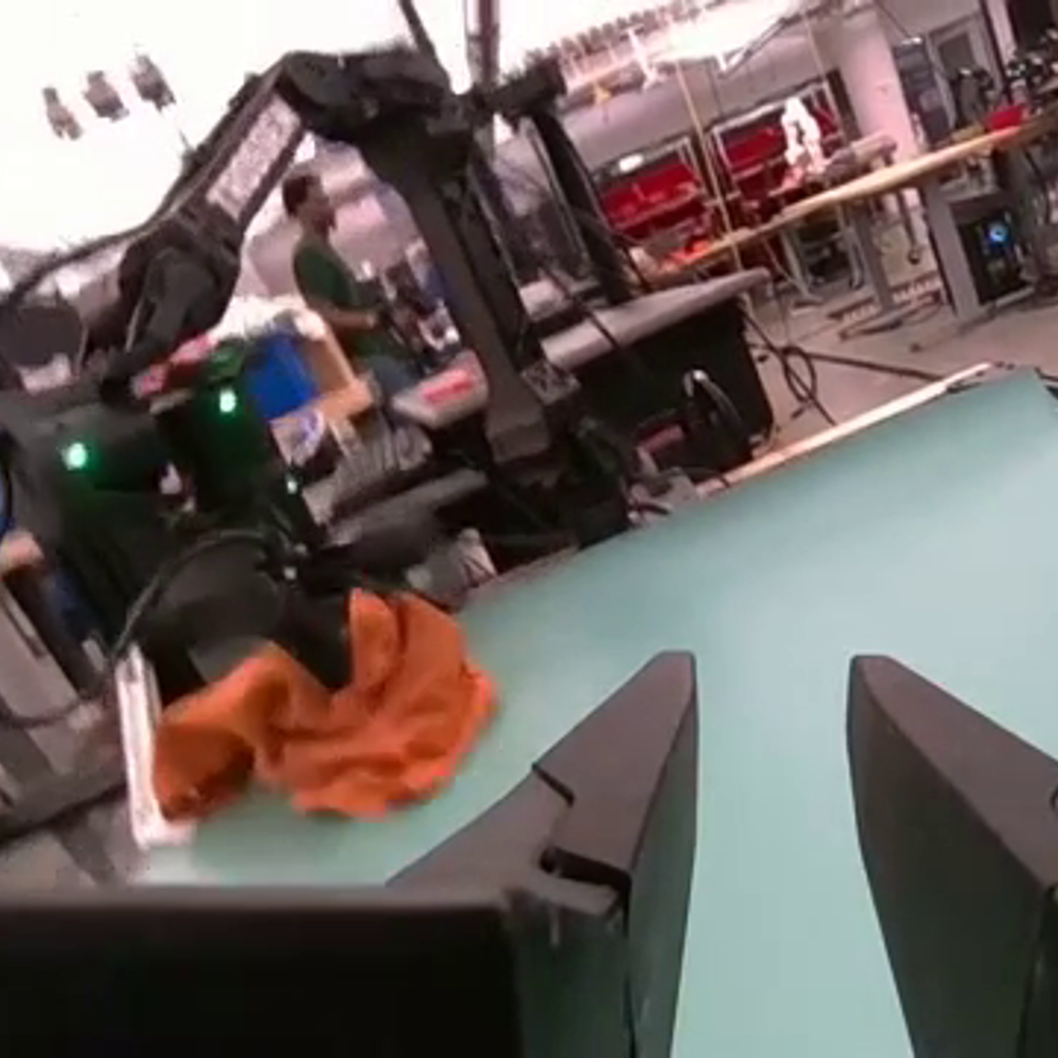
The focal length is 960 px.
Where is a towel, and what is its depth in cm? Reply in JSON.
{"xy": [357, 747], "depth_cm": 60.3}
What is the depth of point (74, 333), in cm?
48.5
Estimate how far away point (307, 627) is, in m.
0.607
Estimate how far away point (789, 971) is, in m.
0.341
